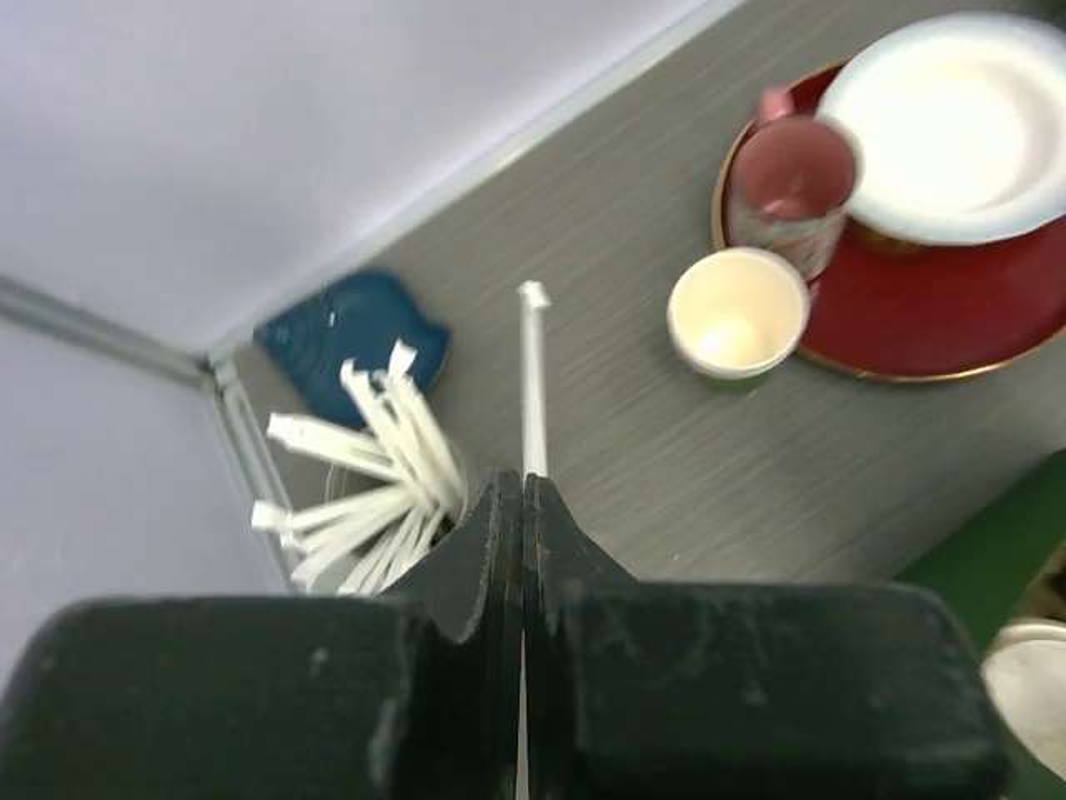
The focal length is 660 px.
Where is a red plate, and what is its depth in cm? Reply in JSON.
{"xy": [923, 312], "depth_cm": 52.5}
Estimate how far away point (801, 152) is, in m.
0.465
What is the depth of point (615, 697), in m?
0.031
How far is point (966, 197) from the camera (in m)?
0.522
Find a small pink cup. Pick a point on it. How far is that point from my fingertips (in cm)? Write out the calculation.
Where the fingertips would meet: pixel (519, 483), depth ≈ 14.9 cm
Small pink cup: pixel (793, 175), depth ≈ 46.1 cm
Ahead = object depth - fingertip depth = 46.1 - 14.9 = 31.2 cm
Right of the fingertips ≈ 18.7 cm
Down from the fingertips ≈ -18.0 cm
Distance = sqrt(ahead^2 + right^2 + down^2) = sqrt(31.2^2 + 18.7^2 + (-18.0)^2) = 40.6 cm
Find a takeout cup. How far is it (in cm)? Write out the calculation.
Location: (738, 307)
Edge pixels: (688, 362), (787, 263)
Size in pixels = sqrt((787 - 688)^2 + (362 - 263)^2) = 140 px
Real size ≈ 9.4 cm
Depth = focal length * real size / size in pixels = 660 * 9.4 / 140 = 44.3 cm
